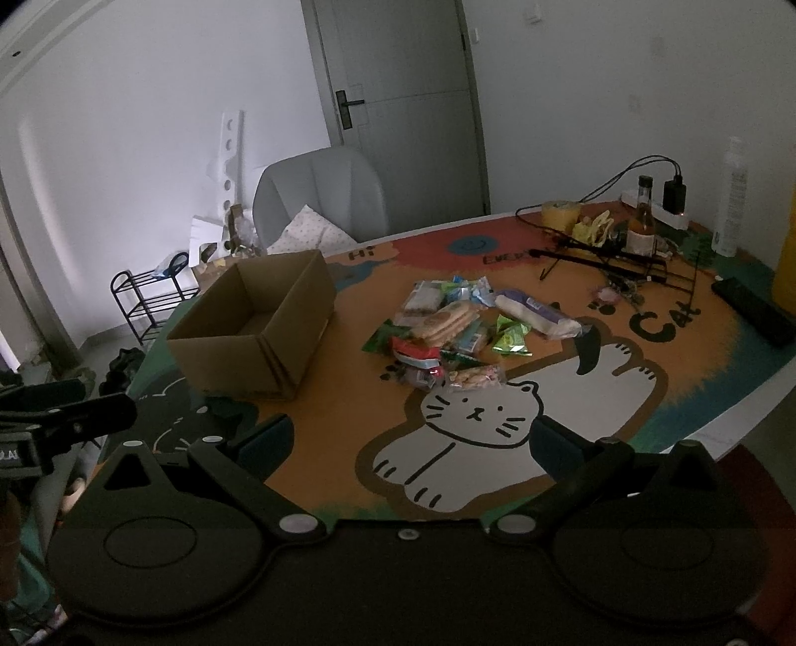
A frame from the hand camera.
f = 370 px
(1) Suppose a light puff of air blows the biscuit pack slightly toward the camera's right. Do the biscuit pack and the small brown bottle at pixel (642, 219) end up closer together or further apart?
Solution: closer together
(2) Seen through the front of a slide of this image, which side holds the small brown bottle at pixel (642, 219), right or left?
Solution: right
